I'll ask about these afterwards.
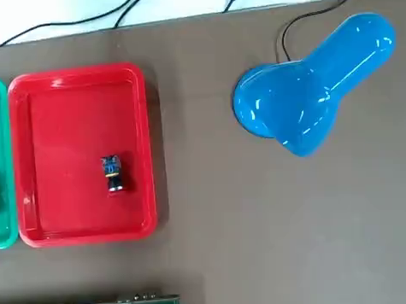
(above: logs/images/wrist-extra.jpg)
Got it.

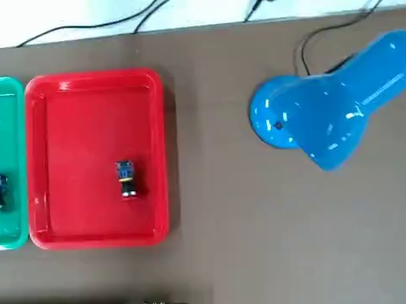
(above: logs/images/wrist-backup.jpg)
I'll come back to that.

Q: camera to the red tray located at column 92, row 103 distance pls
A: 65.1 cm
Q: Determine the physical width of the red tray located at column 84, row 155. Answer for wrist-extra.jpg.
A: 26.6 cm
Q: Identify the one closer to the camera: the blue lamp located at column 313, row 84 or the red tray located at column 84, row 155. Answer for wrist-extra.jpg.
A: the blue lamp
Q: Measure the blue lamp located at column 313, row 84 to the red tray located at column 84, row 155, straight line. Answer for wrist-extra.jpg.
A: 44.6 cm
